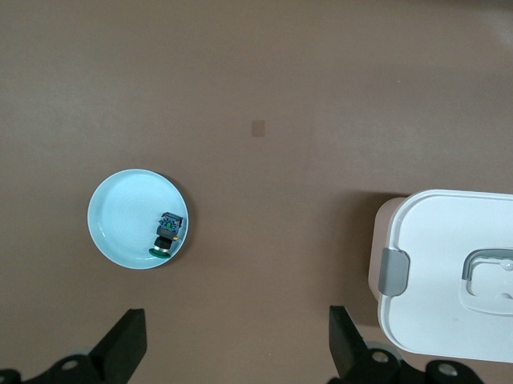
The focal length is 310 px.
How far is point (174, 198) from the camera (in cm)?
57.3
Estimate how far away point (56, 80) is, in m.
0.564
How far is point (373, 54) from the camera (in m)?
0.551
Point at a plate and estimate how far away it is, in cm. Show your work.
Position in the image: (120, 220)
Edges: (87, 219), (188, 219)
Span in pixels = 188 − 87 = 101 px
True span ≈ 18.5 cm
Depth = focal length × true span / span in pixels = 310 × 18.5 / 101 = 56.8 cm
